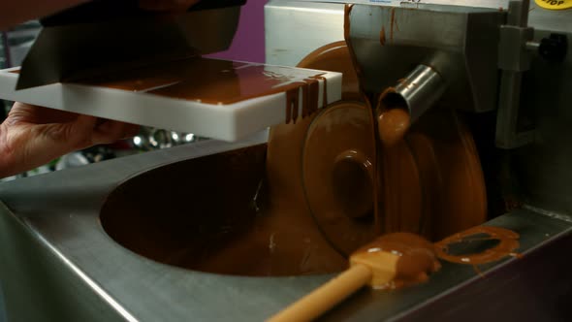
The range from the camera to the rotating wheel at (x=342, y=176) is 104 cm.
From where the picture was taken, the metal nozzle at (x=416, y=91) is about 85 cm away.
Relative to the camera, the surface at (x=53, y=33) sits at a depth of 89 cm.
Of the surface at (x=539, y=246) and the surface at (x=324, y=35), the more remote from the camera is the surface at (x=324, y=35).
